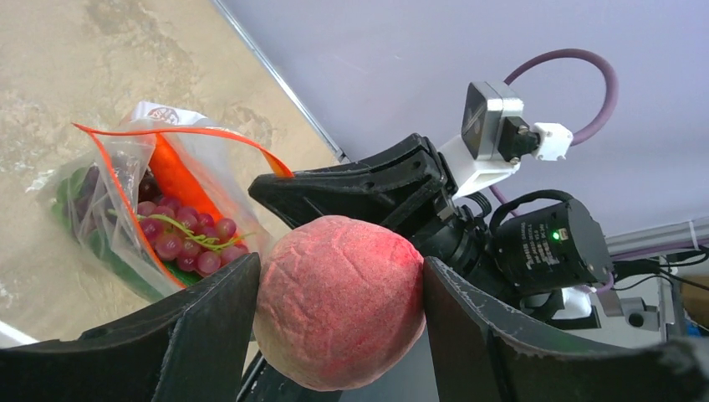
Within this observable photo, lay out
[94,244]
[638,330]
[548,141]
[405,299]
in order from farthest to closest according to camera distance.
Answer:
[638,330] → [94,244] → [548,141] → [405,299]

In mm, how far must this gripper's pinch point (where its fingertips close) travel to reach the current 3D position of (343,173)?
108

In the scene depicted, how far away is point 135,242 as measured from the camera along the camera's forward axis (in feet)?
0.720

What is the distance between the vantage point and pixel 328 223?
0.495 feet

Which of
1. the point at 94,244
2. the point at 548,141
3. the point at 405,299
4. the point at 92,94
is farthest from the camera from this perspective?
the point at 92,94

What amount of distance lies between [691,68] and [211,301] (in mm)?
597

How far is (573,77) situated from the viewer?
1.627 feet

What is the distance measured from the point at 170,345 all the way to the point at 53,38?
46.6 centimetres

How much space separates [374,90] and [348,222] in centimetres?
51.2

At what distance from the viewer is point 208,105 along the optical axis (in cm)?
49.4

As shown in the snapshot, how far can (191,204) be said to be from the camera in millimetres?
311

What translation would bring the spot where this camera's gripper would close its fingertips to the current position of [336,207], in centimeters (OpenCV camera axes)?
(-0.8, -2.1, 9.7)

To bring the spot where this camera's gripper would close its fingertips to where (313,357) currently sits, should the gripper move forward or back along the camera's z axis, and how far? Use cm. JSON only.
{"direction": "back", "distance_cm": 2.4}

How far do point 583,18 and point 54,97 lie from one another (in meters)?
0.612

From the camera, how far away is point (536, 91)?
1.727 feet

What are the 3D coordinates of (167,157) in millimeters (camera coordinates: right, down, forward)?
(-159, -37, 299)

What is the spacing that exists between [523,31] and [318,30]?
31.1 centimetres

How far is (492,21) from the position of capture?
492 millimetres

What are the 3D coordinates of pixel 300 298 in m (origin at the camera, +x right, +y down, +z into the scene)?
(-0.021, 0.034, 0.130)

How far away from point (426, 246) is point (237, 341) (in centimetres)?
15.3

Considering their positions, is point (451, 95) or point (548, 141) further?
point (451, 95)

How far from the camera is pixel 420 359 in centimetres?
64.4

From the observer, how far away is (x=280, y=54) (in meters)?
0.638

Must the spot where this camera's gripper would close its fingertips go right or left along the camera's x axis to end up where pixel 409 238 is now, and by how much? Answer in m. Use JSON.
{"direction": "right", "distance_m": 0.040}

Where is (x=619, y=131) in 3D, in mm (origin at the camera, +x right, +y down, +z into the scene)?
(377, -102, 516)

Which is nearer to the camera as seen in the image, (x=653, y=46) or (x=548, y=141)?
(x=548, y=141)
